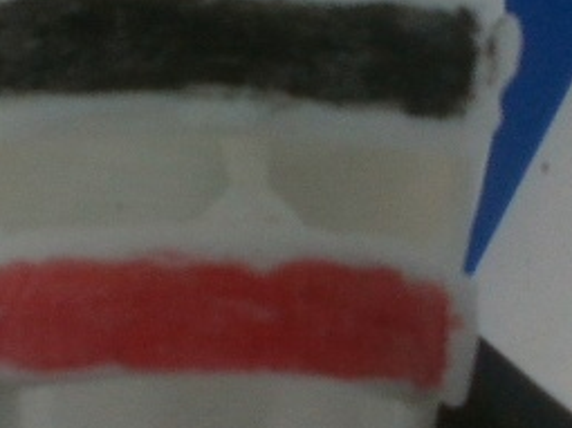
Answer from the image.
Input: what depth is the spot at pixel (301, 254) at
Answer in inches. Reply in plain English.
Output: Close to 3.4 inches.
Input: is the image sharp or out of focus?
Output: It's out of focus, with soft edges on the nearby object.
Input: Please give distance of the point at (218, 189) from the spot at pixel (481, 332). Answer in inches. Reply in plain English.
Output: roughly 3.0 inches
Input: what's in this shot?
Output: A blurry close-up of a whitish object with a black band above a red band, with a blue wedge and a pale surface to its right and a dark patch at the lower right.
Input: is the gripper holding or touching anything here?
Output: Can't tell, no gripper fingers are clearly visible in the photo.
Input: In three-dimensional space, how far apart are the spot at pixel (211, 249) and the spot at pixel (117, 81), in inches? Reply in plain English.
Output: I get 0.6 inches.
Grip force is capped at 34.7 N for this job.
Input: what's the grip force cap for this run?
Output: The grip force cap is 34.7 N.
